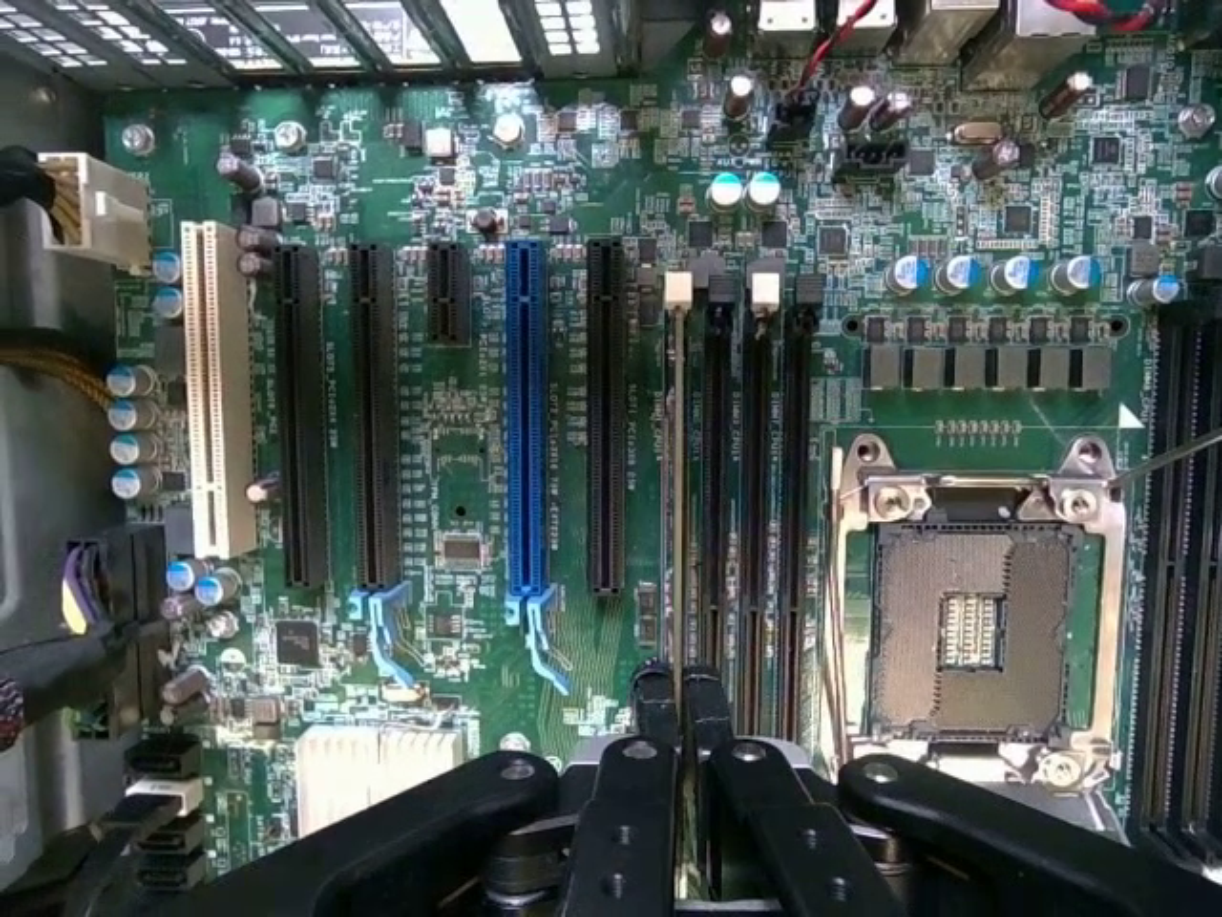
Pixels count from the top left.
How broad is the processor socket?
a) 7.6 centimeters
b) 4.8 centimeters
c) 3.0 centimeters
b)
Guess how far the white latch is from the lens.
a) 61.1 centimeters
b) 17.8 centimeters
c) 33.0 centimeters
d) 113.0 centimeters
b)
